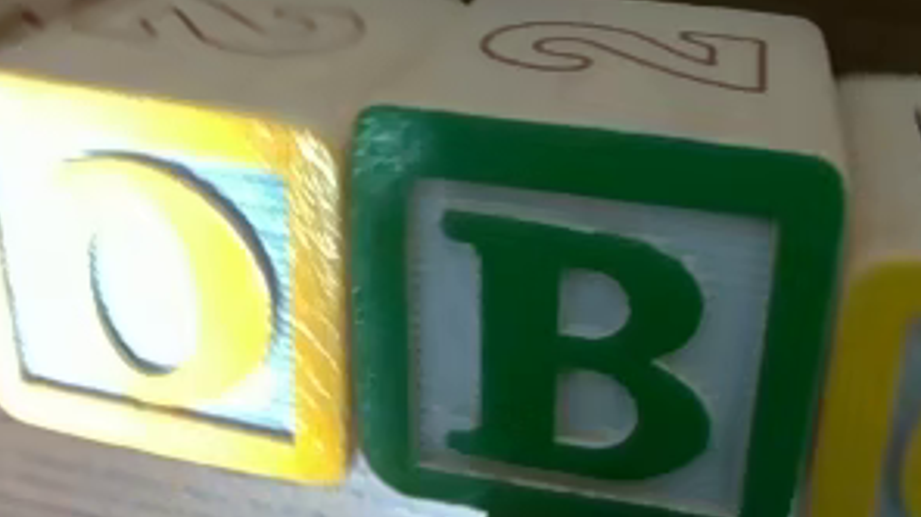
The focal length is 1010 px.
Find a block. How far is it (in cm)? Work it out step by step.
Pixel: (602, 194)
Edges: (352, 237), (832, 290)
Apparent span = sqrt((832 - 352)**2 + (290 - 237)**2) = 483 px
True span ~ 2.9 cm
Depth = focal length * true span / apparent span = 1010 * 2.9 / 483 = 6.1 cm
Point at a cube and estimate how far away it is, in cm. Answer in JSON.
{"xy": [144, 132], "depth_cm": 6.4}
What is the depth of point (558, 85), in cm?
6.4
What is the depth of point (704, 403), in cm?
6.3
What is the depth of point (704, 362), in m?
0.062
